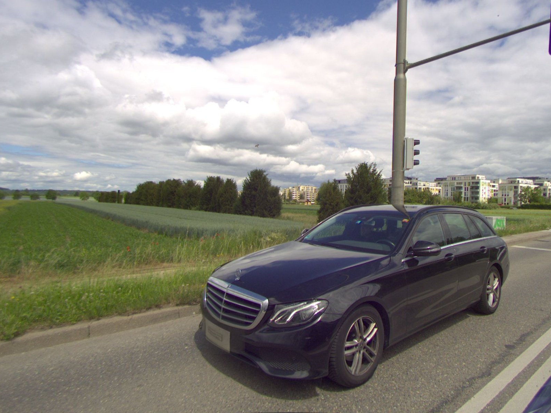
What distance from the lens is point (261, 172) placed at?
39351 mm

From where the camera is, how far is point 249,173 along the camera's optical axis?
1551 inches

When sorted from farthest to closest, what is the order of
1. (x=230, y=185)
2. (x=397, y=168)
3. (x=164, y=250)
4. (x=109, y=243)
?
(x=230, y=185) → (x=109, y=243) → (x=164, y=250) → (x=397, y=168)

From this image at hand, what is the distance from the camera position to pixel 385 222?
492 centimetres

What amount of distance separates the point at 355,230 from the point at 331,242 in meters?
0.55

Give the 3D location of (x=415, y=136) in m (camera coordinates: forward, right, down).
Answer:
(9.61, 4.01, -1.94)

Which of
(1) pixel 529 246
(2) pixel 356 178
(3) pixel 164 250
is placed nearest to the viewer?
(1) pixel 529 246

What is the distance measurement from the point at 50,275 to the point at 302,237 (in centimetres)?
893

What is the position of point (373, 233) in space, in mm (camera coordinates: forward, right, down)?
(4869, 1414, 379)

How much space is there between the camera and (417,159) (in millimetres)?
9647

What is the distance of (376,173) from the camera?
25693 millimetres

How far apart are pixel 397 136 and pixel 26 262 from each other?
1120 centimetres

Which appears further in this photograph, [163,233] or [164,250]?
[163,233]

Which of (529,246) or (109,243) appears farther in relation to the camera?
(109,243)

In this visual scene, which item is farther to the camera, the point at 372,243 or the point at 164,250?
the point at 164,250

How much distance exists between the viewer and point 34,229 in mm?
23670

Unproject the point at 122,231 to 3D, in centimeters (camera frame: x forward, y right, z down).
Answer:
(2477, -1080, 166)

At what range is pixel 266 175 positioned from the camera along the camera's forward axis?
3843cm

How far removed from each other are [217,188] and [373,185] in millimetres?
27849

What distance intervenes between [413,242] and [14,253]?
529 inches

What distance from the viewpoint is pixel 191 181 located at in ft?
189

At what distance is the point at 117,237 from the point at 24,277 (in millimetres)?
10572

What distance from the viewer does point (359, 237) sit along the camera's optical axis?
496cm
